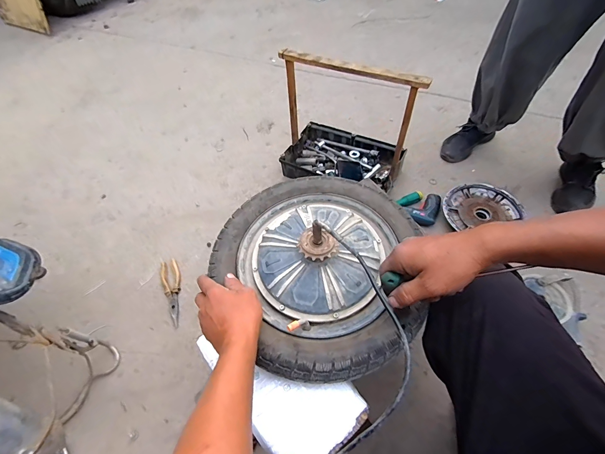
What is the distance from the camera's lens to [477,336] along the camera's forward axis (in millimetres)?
403

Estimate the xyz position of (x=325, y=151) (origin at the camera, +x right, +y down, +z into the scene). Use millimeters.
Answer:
(82, -266, 1091)

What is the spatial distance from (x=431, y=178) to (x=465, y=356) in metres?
0.734

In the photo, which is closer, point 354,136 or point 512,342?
point 512,342

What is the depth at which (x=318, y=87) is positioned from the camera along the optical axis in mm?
1362

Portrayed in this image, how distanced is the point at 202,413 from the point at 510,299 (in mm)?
389

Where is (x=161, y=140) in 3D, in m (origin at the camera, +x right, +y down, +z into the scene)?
(-0.551, -0.339, 1.207)

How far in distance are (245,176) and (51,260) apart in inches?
25.14

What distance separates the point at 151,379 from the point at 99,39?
1851 mm

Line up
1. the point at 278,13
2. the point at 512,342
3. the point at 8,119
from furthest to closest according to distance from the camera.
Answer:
the point at 278,13, the point at 8,119, the point at 512,342

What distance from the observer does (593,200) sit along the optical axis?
0.862 meters

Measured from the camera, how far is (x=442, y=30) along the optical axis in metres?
1.451

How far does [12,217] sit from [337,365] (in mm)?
1200

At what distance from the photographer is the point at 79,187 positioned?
3.571 ft

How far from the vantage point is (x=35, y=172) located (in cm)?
114.0

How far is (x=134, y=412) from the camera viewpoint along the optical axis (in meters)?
0.691

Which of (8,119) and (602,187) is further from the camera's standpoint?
(8,119)

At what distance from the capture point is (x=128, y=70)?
1.499 m

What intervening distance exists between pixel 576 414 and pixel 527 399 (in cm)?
4.5

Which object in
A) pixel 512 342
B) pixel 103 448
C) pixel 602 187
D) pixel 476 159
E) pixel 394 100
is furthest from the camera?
pixel 394 100

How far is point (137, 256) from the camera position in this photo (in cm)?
91.1

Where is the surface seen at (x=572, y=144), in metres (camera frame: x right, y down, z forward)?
(0.721, -0.221, 0.823)

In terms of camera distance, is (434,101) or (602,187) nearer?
(602,187)
